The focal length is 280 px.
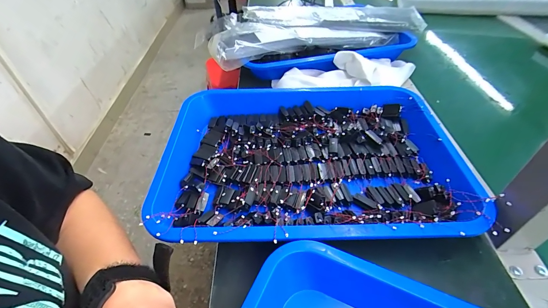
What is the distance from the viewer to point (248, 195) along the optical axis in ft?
1.080

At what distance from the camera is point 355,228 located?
10.81 inches

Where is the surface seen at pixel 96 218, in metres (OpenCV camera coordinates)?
(-0.190, 0.068, 0.297)

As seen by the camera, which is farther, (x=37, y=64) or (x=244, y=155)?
(x=37, y=64)

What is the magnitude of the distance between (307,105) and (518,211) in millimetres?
283

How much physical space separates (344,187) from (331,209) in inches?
1.58

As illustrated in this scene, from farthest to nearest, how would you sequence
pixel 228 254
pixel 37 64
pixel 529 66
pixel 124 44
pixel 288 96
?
pixel 124 44, pixel 37 64, pixel 529 66, pixel 288 96, pixel 228 254

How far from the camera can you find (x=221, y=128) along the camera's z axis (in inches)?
17.06

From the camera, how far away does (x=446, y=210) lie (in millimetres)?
305

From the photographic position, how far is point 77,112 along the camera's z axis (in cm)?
132.9

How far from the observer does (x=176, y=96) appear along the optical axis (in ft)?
5.754

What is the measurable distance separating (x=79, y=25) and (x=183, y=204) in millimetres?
1442

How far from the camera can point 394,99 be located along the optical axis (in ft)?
1.427

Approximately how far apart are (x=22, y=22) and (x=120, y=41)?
0.631 metres

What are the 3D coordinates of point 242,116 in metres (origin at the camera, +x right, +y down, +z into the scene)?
(-0.051, -0.061, 0.457)

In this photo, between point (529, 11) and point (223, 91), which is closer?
point (223, 91)

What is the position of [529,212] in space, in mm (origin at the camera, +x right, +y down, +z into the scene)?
(236, 54, 256)

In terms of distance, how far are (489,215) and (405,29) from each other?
45.1 centimetres

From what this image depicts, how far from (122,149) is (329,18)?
1.296m

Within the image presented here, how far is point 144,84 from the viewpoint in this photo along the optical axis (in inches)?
72.27

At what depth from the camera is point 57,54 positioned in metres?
1.167

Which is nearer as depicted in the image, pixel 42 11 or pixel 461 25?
pixel 461 25

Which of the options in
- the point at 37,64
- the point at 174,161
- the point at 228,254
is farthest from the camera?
the point at 37,64
